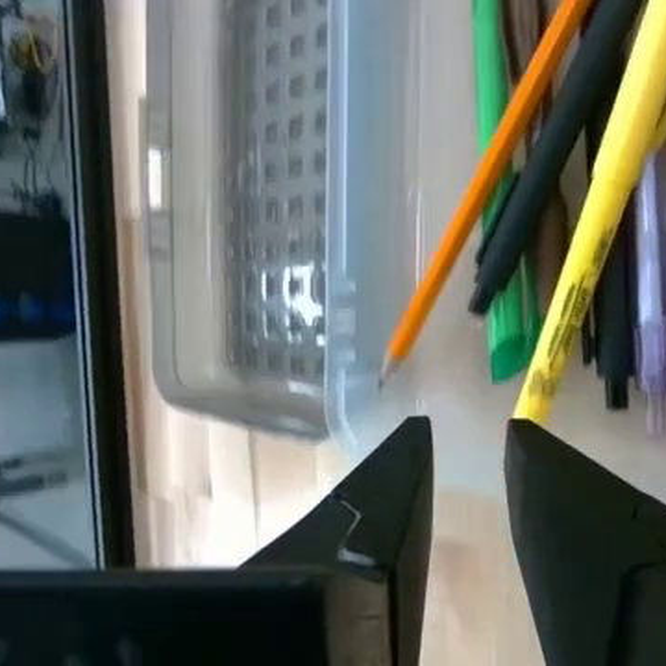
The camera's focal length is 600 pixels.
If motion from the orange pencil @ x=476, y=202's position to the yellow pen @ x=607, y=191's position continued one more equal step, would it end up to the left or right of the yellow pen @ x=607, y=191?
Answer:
right
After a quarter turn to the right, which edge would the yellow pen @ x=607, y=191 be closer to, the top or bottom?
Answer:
bottom
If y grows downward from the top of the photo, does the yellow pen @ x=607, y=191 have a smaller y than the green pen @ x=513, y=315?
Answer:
yes
